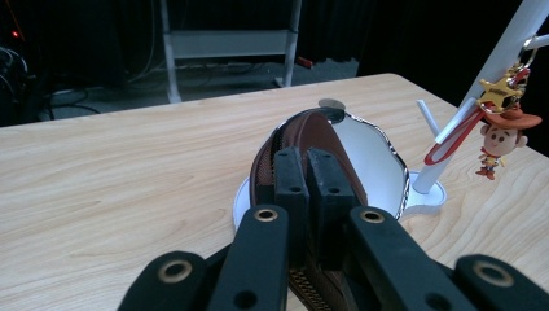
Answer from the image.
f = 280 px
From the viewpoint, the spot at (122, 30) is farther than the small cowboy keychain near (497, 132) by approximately 135cm.
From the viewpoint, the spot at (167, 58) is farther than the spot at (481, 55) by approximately 64cm.
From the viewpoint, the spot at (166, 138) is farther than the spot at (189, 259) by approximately 33cm.
